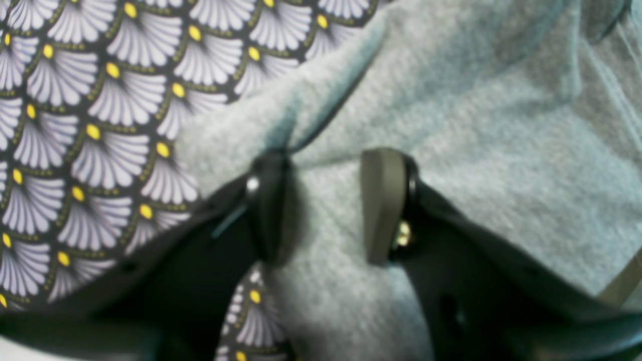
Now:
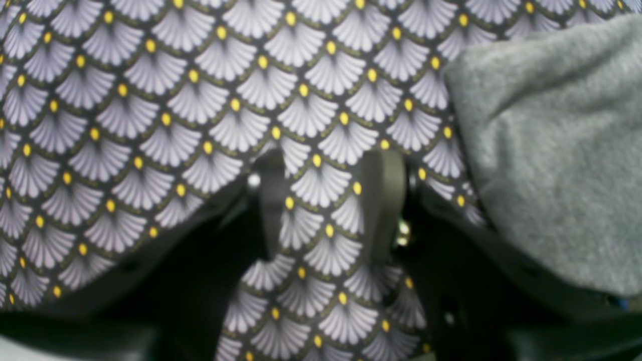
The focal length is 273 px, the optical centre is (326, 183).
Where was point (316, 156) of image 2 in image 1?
hidden
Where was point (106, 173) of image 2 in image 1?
out of view
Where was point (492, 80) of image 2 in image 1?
[225, 158]
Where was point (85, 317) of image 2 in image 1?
on the gripper
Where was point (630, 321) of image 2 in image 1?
on the gripper
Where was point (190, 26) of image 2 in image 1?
out of view
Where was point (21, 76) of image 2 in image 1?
out of view
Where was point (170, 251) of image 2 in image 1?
on the gripper
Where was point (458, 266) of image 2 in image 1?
on the gripper
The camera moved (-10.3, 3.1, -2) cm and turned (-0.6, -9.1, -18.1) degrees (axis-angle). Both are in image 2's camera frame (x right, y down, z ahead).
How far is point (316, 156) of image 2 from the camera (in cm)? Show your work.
Same point in image 1: hidden, so can't triangulate
Depth by eye ≈ 15.2 cm
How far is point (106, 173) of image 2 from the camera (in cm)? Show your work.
Same point in image 1: out of view, so can't triangulate
Depth by eye ≈ 15.1 cm
